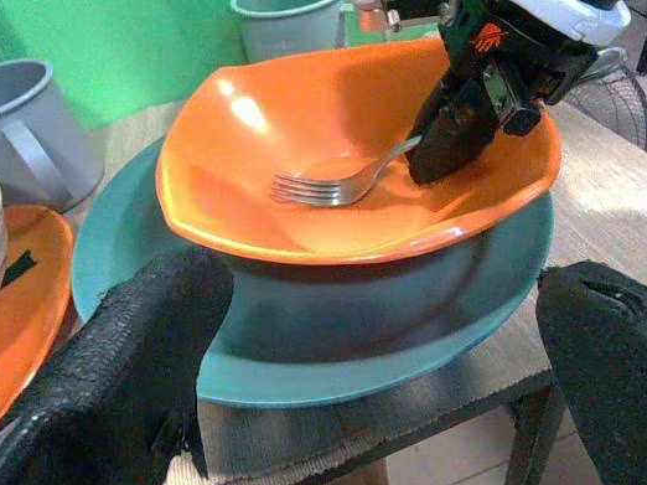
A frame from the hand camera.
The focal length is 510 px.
[request] please estimate depth for the fork at (346, 192)
Reply in plain English.
[reply] It's about 11.0 inches away.
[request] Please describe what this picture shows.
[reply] The picture shows a black robotic gripper at an orange bowl containing a metal fork, above a larger teal dish on a table, with grey containers and another orange dish nearby.
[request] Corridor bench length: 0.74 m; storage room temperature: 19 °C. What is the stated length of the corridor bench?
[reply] The stated length of the corridor bench is 0.74 m.
[request] Tell me how far into the scene point (170, 413) sits, measured from the camera. Reply in plain English.
[reply] Point (170, 413) sits about 2.9 inches away.
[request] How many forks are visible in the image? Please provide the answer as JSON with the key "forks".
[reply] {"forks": 1}
[request] How far apart are the fork at (346, 192) and point (202, 231) in real space, point to point? Reply in plain English.
[reply] Straight line: 4.2 inches.
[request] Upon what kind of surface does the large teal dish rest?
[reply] The large teal dish rests on a table with a wood-grain surface.
